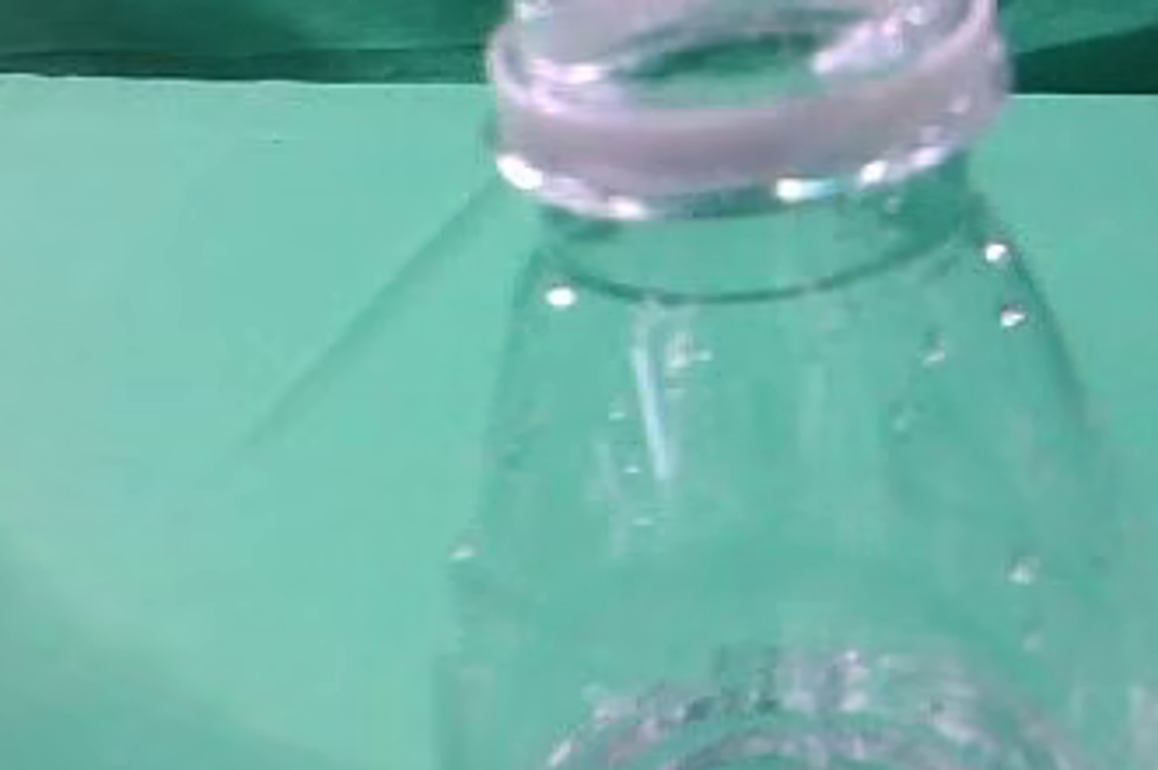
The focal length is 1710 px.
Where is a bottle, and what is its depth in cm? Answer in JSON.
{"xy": [806, 271], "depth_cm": 43.9}
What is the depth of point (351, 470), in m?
0.398
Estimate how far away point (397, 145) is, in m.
0.550
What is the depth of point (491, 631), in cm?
33.6
